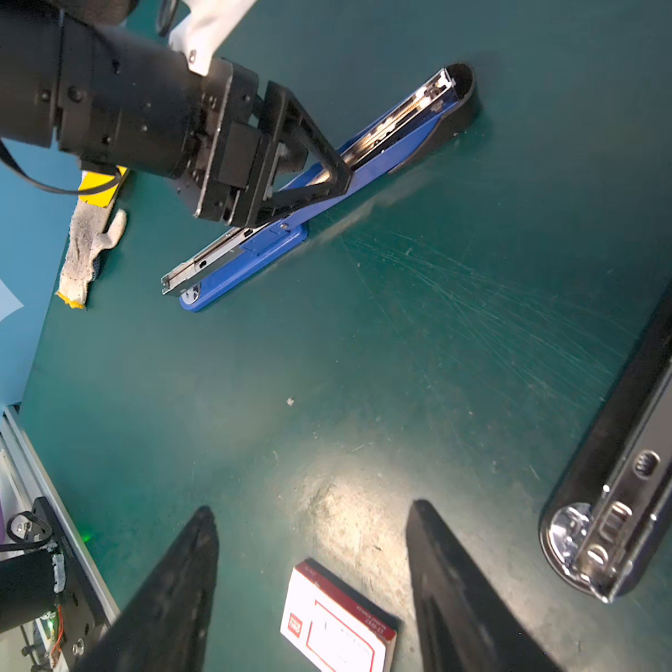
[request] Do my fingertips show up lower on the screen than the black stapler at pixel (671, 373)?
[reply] Yes.
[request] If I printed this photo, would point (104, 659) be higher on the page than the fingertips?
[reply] No.
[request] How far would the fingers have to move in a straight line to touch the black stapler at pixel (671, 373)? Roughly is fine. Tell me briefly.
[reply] Something like 6 inches.
